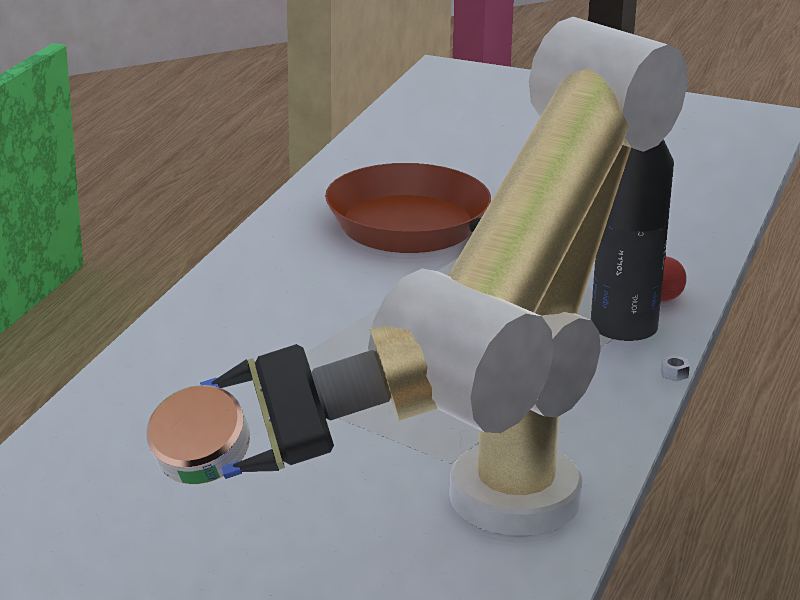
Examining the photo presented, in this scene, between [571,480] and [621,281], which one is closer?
[571,480]

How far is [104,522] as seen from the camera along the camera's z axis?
185.1 cm

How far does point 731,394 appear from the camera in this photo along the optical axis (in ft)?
11.294

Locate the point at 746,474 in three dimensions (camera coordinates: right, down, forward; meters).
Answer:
(0.637, 0.321, 3.189)

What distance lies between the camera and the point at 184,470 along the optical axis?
4.792 feet

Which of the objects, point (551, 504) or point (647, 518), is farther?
point (647, 518)

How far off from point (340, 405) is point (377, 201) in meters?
1.126

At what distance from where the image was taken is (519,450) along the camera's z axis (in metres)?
1.821

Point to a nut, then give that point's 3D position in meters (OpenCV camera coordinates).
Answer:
(675, 368), at (0.338, 0.084, 2.127)

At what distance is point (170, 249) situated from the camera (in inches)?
156.66

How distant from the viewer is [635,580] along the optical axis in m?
2.899

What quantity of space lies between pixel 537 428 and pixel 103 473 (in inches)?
19.43

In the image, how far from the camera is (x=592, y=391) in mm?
2109

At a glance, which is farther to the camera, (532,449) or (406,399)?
(532,449)

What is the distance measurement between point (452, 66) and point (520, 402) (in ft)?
5.561

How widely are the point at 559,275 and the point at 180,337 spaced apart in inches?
25.16

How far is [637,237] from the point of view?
7.061 ft

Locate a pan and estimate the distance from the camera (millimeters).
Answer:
(408, 206), 2566 millimeters

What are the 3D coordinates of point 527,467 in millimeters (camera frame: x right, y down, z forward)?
(135, 177, 1831)
